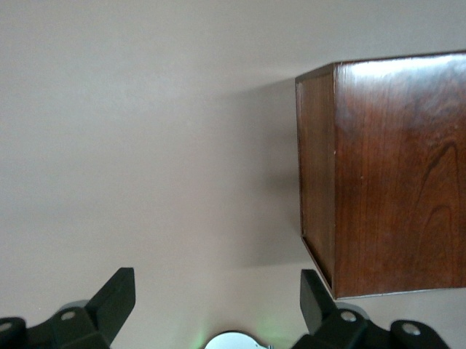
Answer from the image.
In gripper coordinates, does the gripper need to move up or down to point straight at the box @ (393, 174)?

up

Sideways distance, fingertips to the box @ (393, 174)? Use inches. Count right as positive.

8.9

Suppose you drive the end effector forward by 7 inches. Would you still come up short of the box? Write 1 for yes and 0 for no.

1

